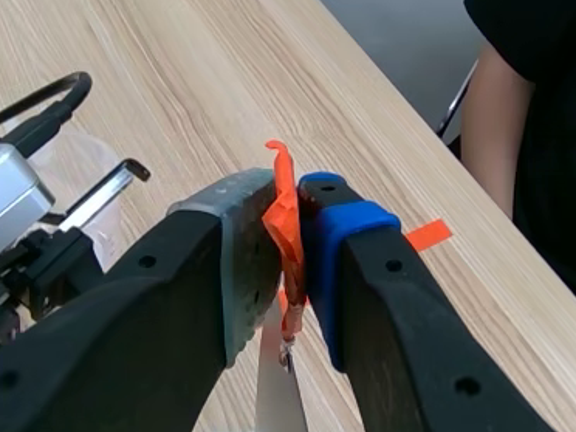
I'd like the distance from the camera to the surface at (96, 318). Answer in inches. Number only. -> 3.0
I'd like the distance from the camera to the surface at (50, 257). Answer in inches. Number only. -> 9.9
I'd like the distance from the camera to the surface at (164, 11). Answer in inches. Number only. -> 25.2
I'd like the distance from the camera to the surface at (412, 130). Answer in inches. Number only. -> 23.7
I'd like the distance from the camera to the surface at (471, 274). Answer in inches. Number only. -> 20.2
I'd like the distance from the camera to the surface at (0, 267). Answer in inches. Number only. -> 9.8
